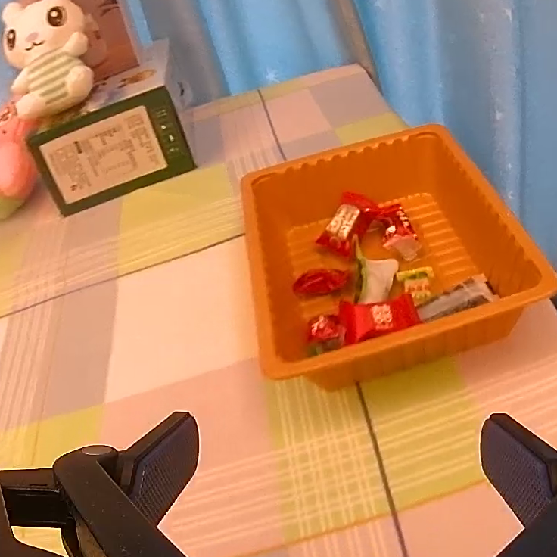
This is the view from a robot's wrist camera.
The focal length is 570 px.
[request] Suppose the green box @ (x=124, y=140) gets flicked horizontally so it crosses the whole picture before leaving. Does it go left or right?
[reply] Right
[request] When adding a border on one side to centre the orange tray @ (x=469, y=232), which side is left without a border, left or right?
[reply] Left
